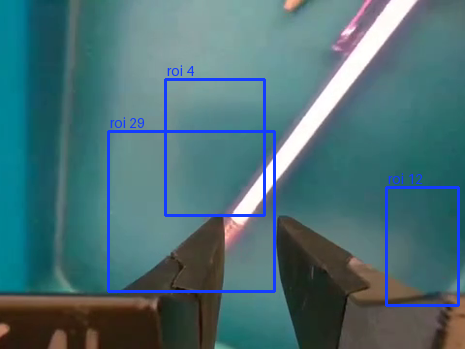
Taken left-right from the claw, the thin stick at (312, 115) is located 0.020 metres to the right.
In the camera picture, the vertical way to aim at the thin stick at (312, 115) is up.
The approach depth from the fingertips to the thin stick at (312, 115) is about 0.015 metres.
